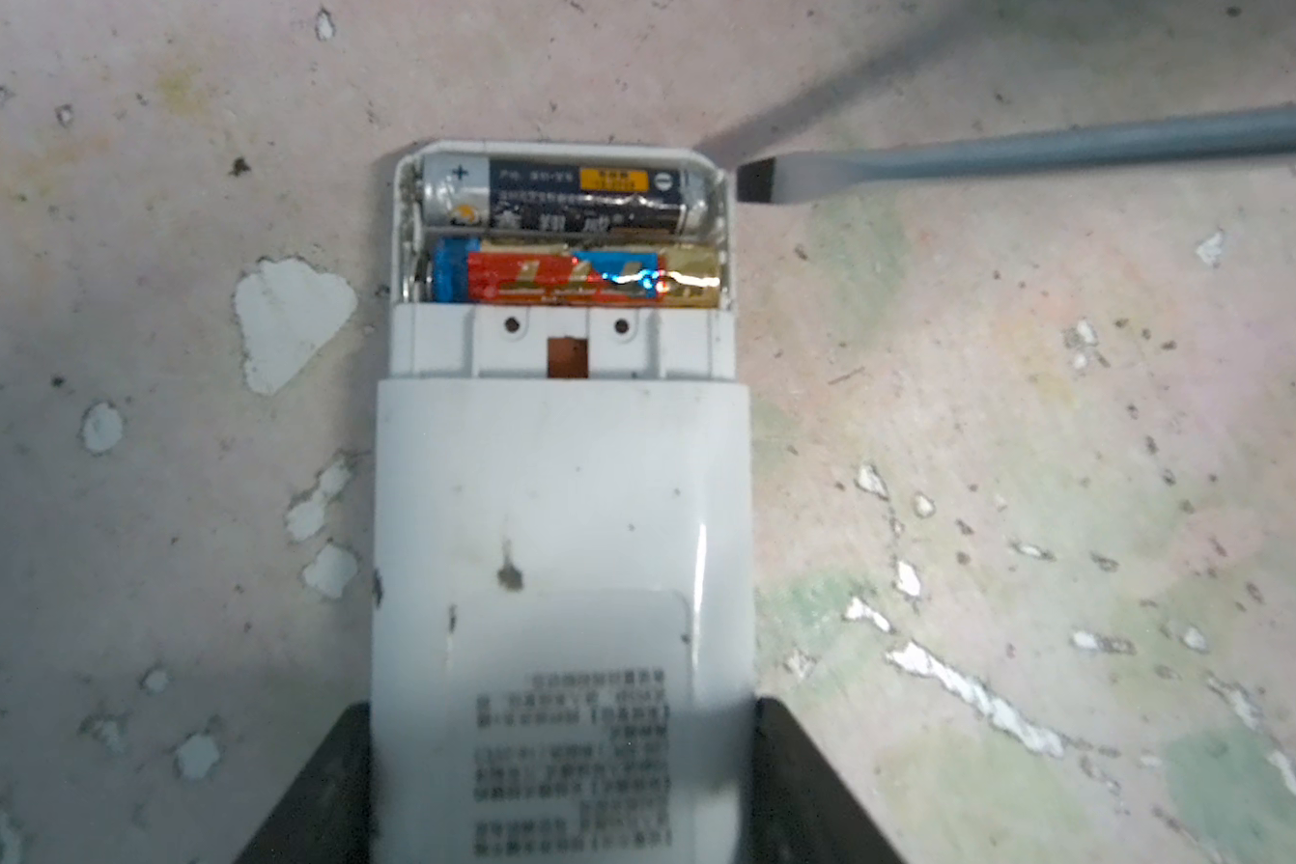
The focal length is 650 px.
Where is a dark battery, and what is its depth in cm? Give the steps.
Position in the image: (497, 194)
Endpoints: (421, 189), (710, 205)
Size in the image = √((710 - 421)² + (205 - 189)²) = 289 px
Actual size ≈ 4.4 cm
Distance = focal length × actual size / size in the image = 650 × 4.4 / 289 = 9.9 cm
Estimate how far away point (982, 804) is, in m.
0.10
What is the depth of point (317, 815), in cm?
7.3
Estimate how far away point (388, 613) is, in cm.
8.5
